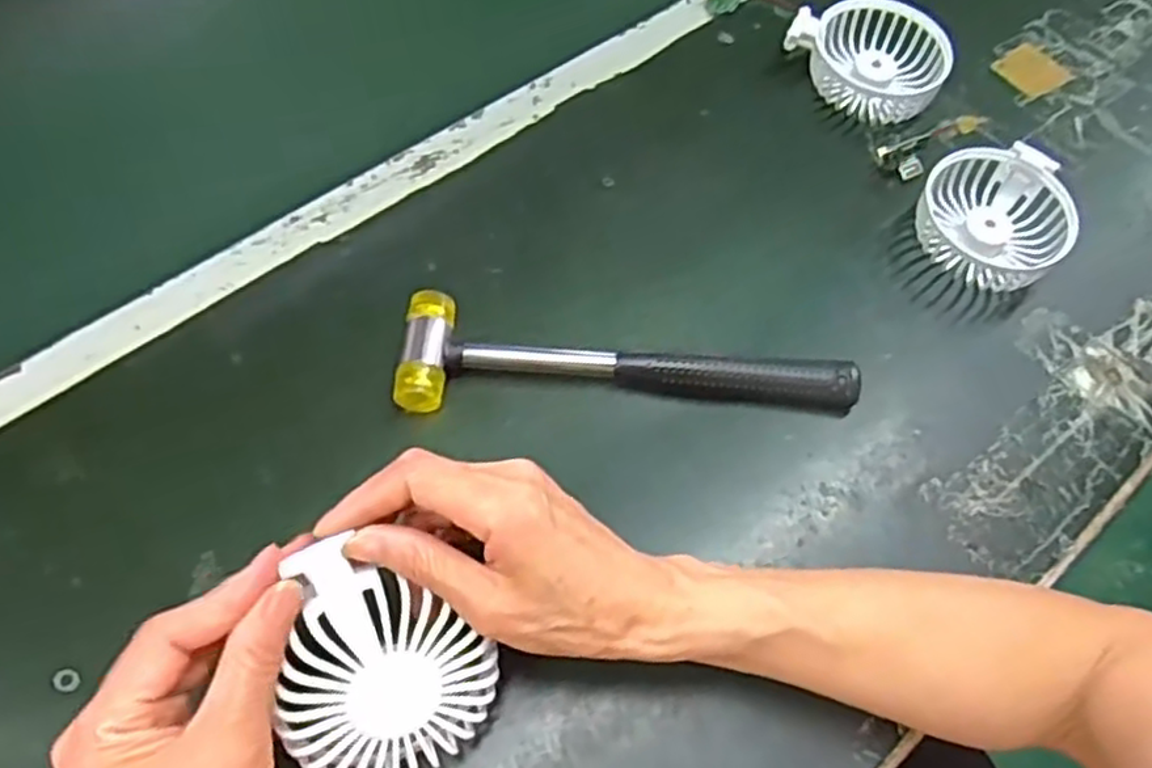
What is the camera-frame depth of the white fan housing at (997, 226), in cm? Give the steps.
Edges: (914, 218), (1079, 218)
Physical size parallel to the image plane ≈ 10.0 cm
Size in pixels = 1079 - 914 = 165 px
Focal length ≈ 850 px
Distance = focal length · physical size / size in pixels = 850 · 10.0 / 165 = 51.5 cm
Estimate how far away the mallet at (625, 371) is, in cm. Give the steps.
Edges: (395, 368), (861, 374)
Physical size parallel to the image plane ≈ 24.8 cm
Size in pixels = √((861 - 395)² + (374 - 368)²) = 466 px
Distance = focal length · physical size / size in pixels = 850 · 24.8 / 466 = 45.2 cm
